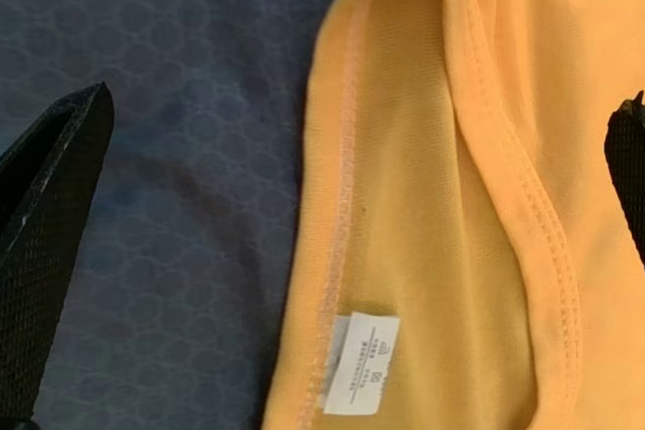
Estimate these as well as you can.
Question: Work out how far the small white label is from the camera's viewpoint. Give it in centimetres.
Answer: 14.5 centimeters

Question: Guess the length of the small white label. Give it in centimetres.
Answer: 2.3 centimeters

